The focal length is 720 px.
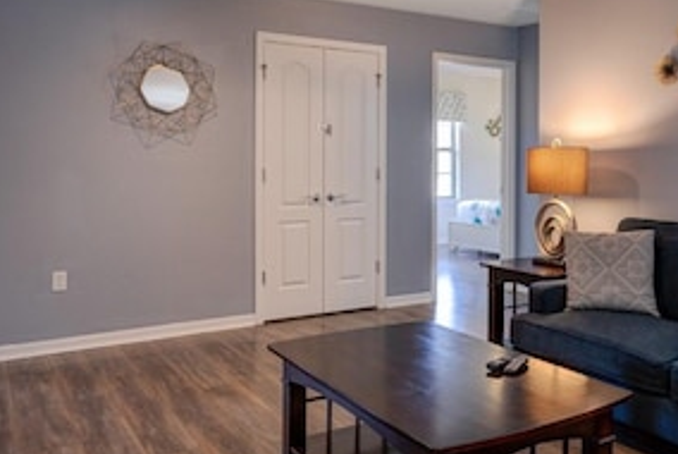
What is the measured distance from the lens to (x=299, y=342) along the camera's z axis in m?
2.99

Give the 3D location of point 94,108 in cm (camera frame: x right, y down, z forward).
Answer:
(-150, -76, 498)

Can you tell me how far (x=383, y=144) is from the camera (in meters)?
5.85

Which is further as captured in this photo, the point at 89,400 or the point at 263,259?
the point at 263,259

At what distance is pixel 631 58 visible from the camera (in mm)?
3857

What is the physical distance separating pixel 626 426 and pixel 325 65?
3592 mm

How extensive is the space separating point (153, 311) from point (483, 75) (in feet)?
20.1

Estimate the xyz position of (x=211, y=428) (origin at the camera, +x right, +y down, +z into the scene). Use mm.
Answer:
(-543, 909, 3513)

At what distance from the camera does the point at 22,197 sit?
4.88m

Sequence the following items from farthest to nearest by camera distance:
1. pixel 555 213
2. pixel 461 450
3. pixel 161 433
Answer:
pixel 555 213 > pixel 161 433 > pixel 461 450

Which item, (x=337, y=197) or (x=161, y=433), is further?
(x=337, y=197)

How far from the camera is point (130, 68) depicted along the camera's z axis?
5.03m

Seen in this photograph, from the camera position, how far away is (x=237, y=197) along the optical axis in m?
5.39

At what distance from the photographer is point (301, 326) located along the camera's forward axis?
5.49 m

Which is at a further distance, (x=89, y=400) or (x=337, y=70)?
(x=337, y=70)

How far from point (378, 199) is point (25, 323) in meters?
2.52

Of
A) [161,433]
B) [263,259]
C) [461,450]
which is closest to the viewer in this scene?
[461,450]

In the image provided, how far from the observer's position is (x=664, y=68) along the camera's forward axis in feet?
11.9

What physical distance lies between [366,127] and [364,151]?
0.19m

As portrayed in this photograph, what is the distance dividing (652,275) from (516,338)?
2.44 feet

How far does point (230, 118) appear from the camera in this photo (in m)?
5.31

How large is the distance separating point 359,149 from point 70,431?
2987 millimetres

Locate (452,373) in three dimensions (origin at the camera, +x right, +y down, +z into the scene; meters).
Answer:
(0.40, 0.51, 2.51)
